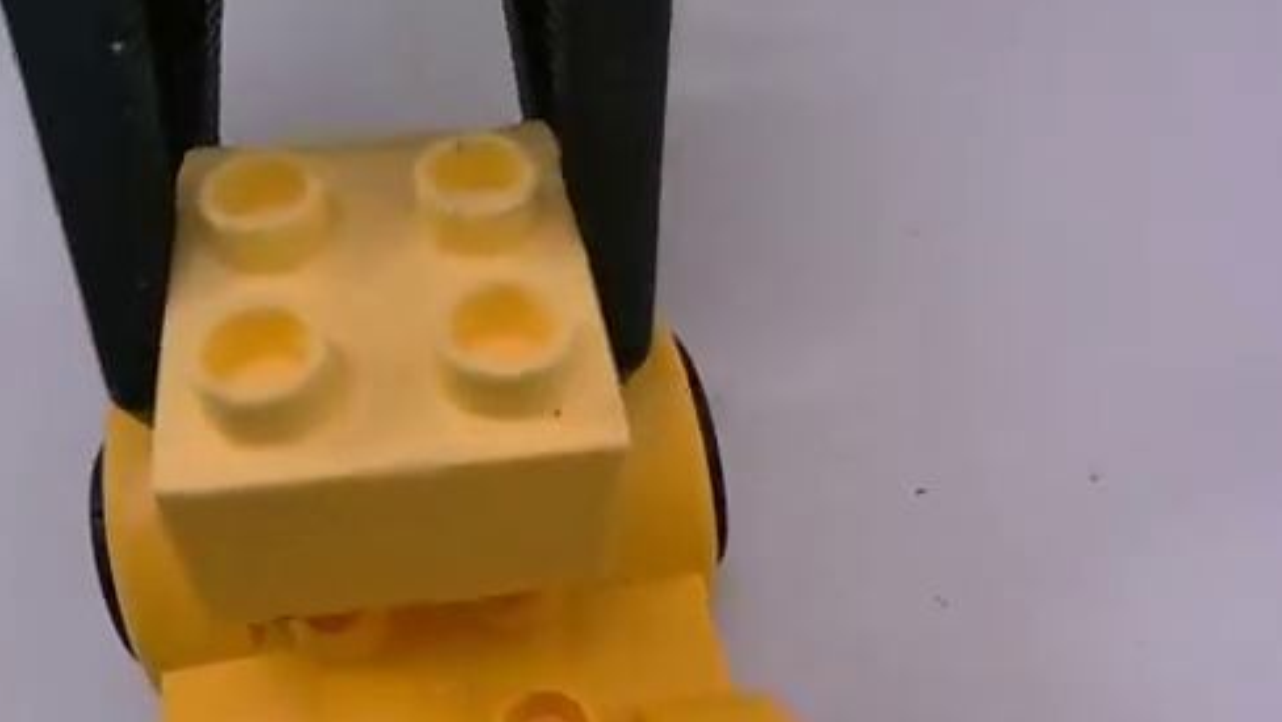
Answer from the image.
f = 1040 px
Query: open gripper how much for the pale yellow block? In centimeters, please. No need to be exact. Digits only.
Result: 3
